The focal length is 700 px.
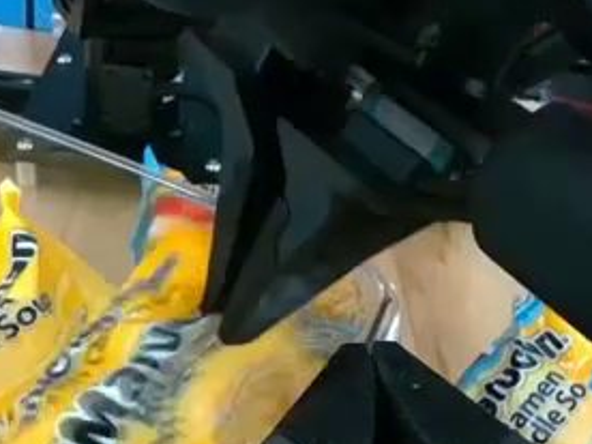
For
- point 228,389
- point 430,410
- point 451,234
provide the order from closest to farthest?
point 430,410 → point 228,389 → point 451,234

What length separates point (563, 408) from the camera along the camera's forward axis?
264mm

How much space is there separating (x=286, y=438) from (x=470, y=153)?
0.089 meters

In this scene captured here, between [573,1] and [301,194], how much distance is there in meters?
0.071

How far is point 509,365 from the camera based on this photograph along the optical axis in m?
0.281

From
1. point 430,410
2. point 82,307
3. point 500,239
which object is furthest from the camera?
point 82,307

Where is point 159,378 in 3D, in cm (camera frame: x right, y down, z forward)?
(-3.7, 4.3, 18.8)

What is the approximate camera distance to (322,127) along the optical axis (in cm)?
16.0

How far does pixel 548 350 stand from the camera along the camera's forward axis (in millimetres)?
285

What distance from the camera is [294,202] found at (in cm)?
16.9

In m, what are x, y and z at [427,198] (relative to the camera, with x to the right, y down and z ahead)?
(0.029, -0.005, 0.154)

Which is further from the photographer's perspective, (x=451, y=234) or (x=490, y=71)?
(x=451, y=234)

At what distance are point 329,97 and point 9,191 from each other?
0.157 metres

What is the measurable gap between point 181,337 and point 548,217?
11.9cm

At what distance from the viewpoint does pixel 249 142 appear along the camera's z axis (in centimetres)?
17.7

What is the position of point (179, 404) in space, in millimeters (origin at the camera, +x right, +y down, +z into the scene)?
(-31, 49, 186)

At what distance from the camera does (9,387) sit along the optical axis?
221 millimetres

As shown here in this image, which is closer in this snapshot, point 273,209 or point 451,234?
point 273,209

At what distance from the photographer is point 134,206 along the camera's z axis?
40.8 cm

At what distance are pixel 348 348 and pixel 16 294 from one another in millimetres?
173

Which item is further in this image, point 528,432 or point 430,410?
point 528,432

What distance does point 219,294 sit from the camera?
0.634 feet

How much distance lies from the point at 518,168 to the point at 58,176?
0.353m
